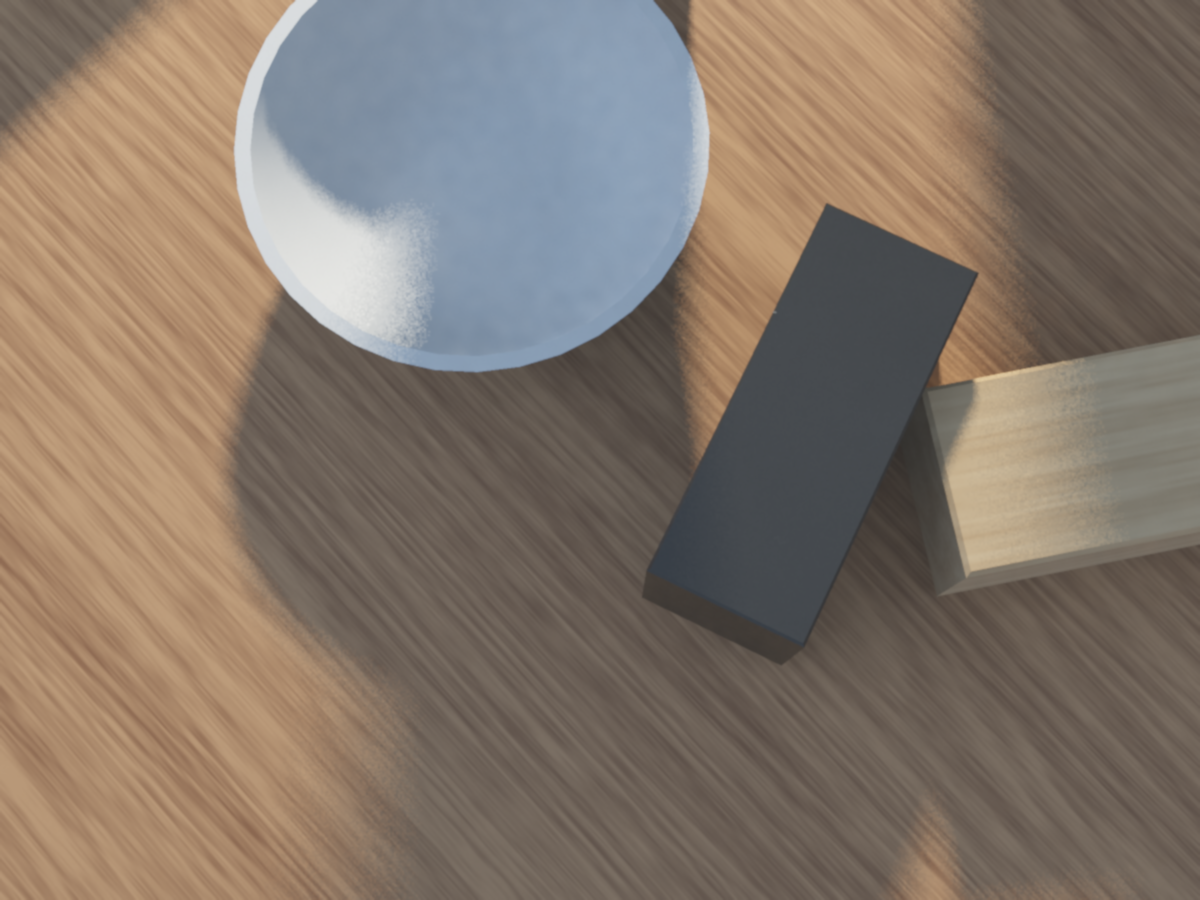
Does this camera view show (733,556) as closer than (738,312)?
Yes

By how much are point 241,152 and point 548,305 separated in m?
0.066

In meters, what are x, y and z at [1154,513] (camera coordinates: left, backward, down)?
(-0.100, -0.308, 0.011)

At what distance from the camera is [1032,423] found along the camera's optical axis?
1.023ft

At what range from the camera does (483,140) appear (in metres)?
0.351

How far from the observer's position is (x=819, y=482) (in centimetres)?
29.9

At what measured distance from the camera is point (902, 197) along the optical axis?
0.352 meters

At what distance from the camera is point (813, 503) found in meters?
0.298

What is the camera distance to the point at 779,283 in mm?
349

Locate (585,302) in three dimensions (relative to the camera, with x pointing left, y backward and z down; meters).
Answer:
(0.003, -0.333, -0.029)

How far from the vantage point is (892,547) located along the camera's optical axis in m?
0.338

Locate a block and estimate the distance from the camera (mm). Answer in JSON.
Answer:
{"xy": [808, 436], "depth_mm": 300}

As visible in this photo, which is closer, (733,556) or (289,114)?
(733,556)

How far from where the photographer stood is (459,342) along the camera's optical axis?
330mm

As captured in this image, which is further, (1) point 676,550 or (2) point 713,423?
(2) point 713,423

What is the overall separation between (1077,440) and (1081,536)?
0.058ft

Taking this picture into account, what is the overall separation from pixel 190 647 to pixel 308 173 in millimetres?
96

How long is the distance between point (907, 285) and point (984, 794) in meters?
0.100
